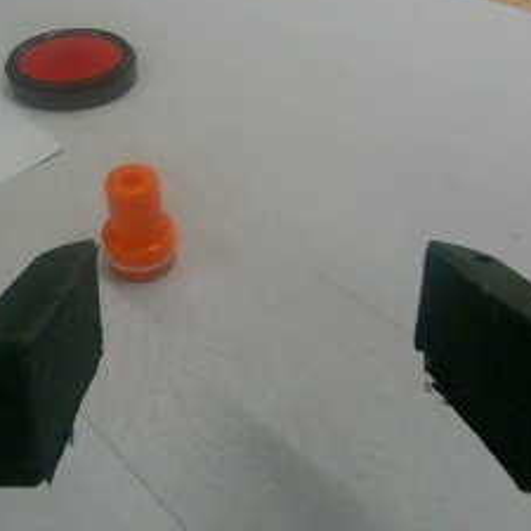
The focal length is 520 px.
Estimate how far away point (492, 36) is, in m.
0.324
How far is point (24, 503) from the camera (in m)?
0.135
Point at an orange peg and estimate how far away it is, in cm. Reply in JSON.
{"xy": [140, 230], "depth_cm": 17.0}
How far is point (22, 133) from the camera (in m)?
0.248
